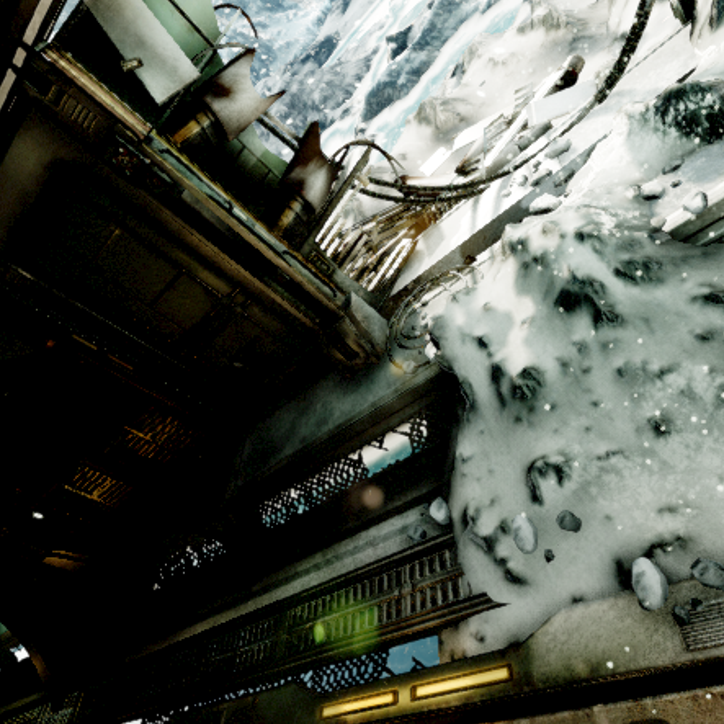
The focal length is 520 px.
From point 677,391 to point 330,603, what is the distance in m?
2.67

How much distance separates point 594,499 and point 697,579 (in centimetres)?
58

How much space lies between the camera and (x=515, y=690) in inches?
90.7

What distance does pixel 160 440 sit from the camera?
18.9 feet

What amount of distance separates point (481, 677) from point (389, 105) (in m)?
12.0

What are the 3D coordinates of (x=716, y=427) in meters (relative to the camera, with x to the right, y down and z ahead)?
(1.63, 0.31, 2.30)

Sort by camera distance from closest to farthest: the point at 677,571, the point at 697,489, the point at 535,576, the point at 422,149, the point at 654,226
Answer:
the point at 677,571, the point at 697,489, the point at 535,576, the point at 654,226, the point at 422,149

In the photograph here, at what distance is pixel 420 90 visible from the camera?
452 inches

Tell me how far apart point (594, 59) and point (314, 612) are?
552cm

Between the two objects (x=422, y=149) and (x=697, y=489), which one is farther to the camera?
(x=422, y=149)

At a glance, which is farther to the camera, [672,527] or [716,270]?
[716,270]

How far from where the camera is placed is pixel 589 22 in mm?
5752

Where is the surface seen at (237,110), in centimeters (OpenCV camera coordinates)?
(-83, -167, 384)

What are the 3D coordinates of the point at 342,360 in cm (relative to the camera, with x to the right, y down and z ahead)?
(-15, 1, 422)

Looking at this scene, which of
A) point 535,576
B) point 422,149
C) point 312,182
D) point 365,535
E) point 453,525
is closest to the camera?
point 535,576

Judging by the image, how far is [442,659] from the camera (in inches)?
109

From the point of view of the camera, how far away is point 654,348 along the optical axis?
8.43ft

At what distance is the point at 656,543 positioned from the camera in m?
2.19

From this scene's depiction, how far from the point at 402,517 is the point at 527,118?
11.0ft

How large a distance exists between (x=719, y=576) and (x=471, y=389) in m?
1.61

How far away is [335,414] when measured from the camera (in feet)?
13.7

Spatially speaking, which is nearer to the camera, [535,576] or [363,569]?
[535,576]

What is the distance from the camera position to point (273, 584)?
4.27m
